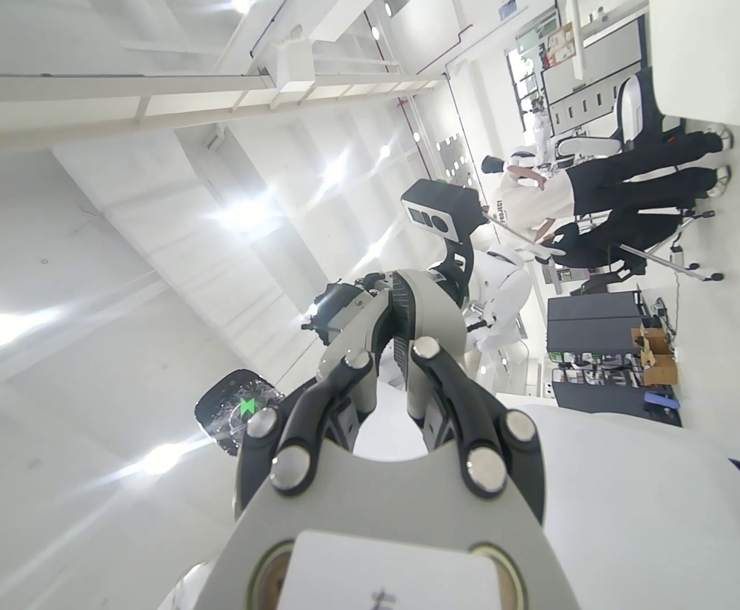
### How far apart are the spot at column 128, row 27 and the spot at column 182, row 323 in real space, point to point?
4.43 m

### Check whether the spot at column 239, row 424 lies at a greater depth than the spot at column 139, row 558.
no

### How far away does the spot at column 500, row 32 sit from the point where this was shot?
4.72 m

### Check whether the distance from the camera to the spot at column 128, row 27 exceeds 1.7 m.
yes

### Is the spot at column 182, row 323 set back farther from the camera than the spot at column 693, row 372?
yes

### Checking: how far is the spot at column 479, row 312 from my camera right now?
0.28 m

